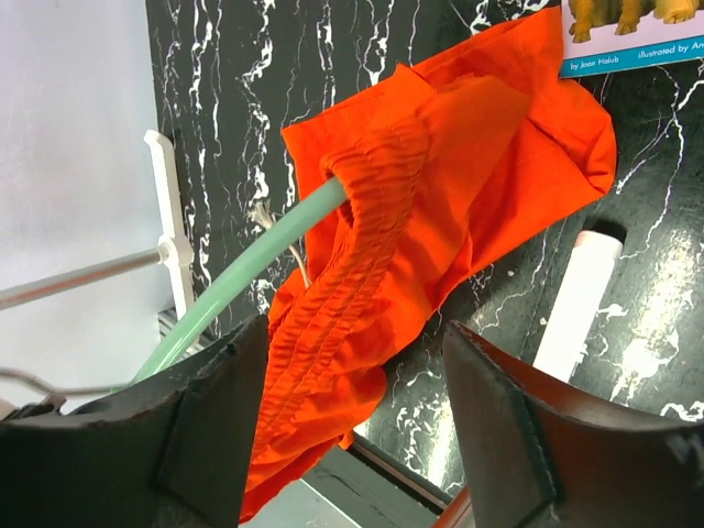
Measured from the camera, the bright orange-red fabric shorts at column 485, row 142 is 23 cm away.
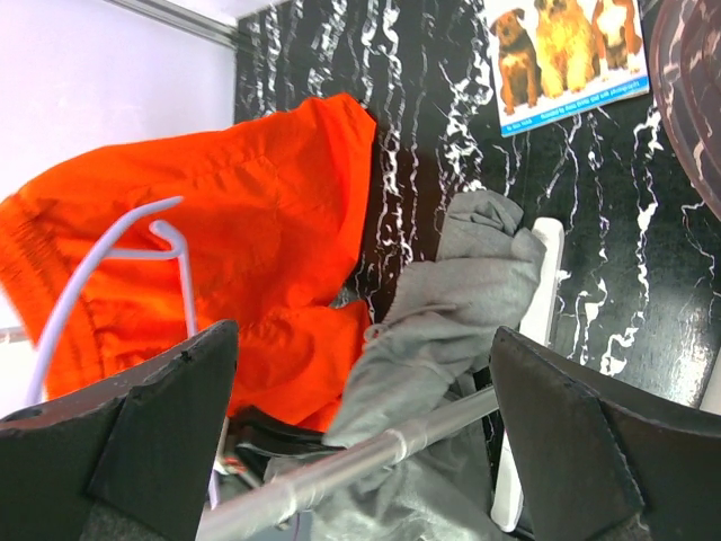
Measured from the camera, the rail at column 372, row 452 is 31 cm away.
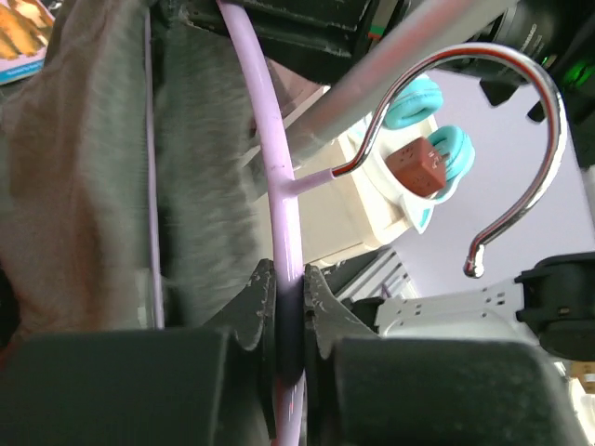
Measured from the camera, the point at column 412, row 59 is 14 cm away.
